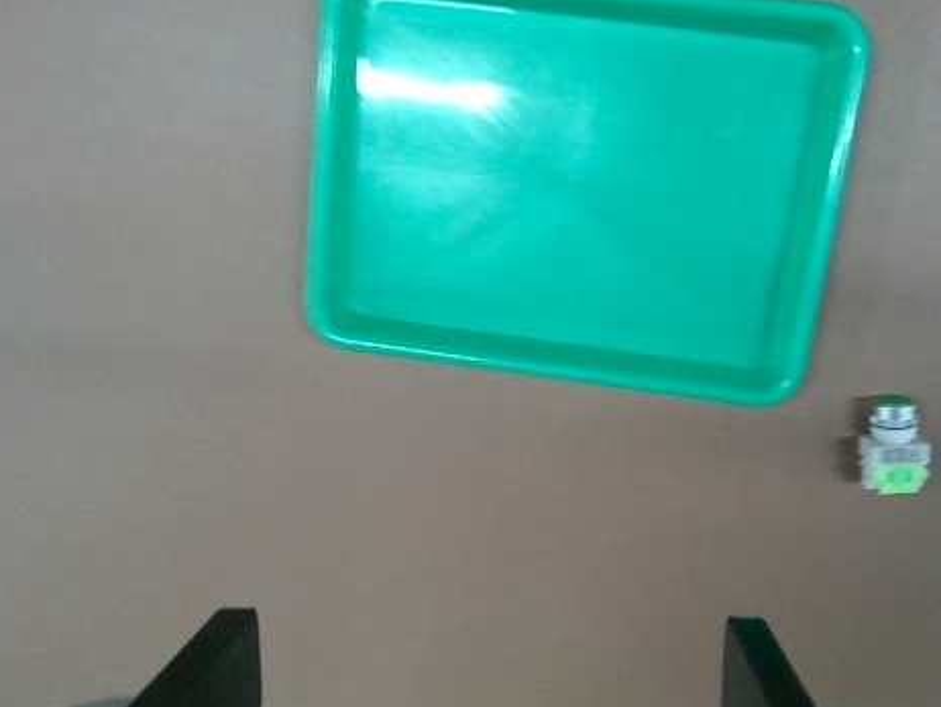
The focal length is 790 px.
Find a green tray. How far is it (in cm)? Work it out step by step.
Position in the image: (579, 176)
Opposite edges: (316, 151), (838, 209)
Apparent size = sqrt((838 - 316)**2 + (209 - 151)**2) = 525 px
Actual size ~ 33.7 cm
Depth = focal length * actual size / apparent size = 790 * 33.7 / 525 = 50.7 cm
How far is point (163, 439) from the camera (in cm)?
59.5
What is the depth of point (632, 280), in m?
0.538
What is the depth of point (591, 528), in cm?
58.4
